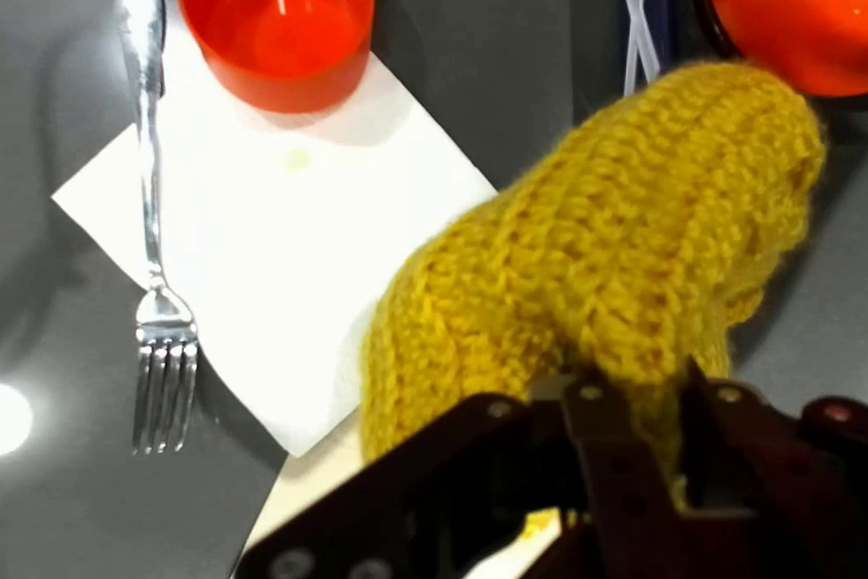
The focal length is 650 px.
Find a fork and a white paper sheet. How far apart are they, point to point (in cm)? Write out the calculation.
Fork: pixel (164, 317), depth ≈ 30.0 cm
White paper sheet: pixel (358, 212), depth ≈ 30.2 cm
Offset across the image ≈ 10.2 cm
Depth offset = 30.2 - 30.0 = 0.2 cm
Straight-line distance = √(offset across the image² + depth offset²) = √(10.2² + 0.2²) = 10.2 cm
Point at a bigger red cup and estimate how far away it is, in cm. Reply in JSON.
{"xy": [288, 84], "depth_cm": 26.3}
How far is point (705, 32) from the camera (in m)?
0.226
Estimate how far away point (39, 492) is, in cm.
30.1
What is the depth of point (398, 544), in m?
0.089
